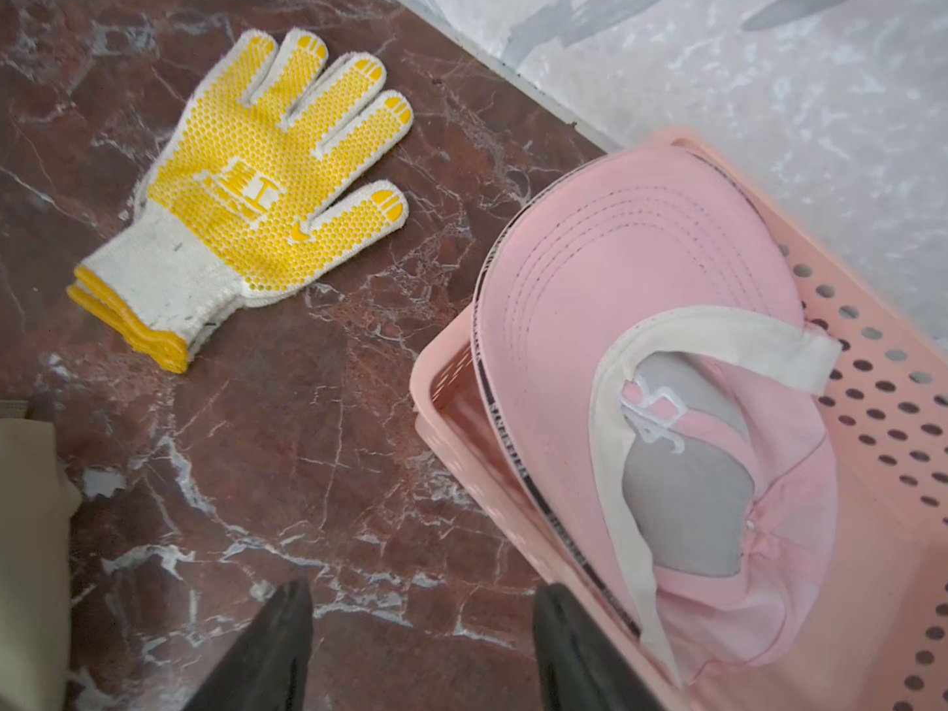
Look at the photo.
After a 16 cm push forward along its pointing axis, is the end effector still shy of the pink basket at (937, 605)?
no

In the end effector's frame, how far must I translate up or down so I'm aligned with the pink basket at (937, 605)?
down: 13.9 cm

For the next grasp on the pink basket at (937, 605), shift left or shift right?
right

